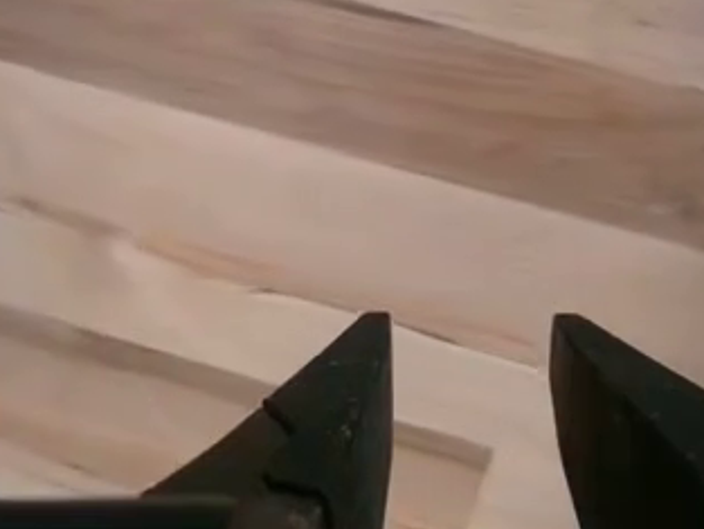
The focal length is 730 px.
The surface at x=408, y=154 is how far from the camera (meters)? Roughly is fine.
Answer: 0.22 m.
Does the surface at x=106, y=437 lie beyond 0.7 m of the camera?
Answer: No.
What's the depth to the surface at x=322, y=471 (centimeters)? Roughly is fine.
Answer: 6 cm.
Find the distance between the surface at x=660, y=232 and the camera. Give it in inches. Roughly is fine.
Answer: 8 in.
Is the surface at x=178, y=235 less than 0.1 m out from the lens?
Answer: No.
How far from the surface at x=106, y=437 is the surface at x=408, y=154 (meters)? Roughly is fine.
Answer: 0.16 m.
